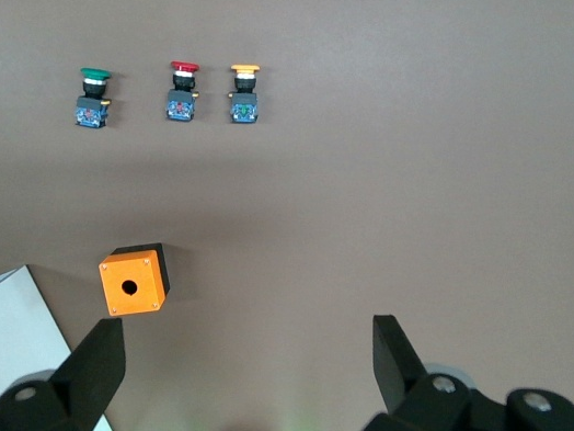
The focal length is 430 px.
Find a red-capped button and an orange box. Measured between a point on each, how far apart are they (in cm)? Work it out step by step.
Red-capped button: at (180, 66), depth ≈ 56.3 cm
Orange box: at (134, 272), depth ≈ 57.4 cm
Gap across the image ≈ 28.4 cm
Depth gap = 57.4 - 56.3 = 1.1 cm
Distance = sqrt(gap across the image^2 + depth gap^2) = sqrt(28.4^2 + 1.1^2) = 28.4 cm
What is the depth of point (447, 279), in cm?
64.4
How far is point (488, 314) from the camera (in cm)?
65.4
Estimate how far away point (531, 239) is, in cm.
63.3
